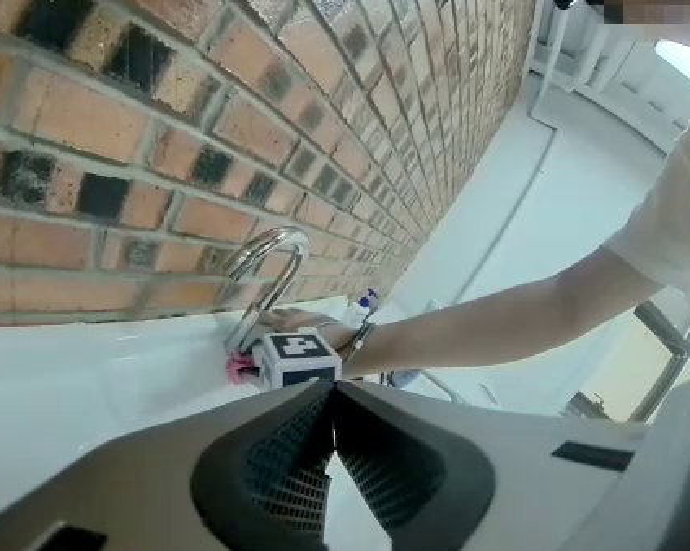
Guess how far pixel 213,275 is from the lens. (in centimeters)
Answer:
35.4 cm.
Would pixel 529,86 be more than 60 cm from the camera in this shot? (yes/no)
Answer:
Yes.
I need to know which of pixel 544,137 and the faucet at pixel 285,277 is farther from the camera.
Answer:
Pixel 544,137.
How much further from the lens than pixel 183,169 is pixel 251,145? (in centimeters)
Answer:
4.4 cm.
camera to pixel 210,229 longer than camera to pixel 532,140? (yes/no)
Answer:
No.
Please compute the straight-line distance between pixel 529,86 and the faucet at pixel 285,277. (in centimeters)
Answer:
219.1 cm.
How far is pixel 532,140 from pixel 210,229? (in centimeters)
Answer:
198.9 cm.
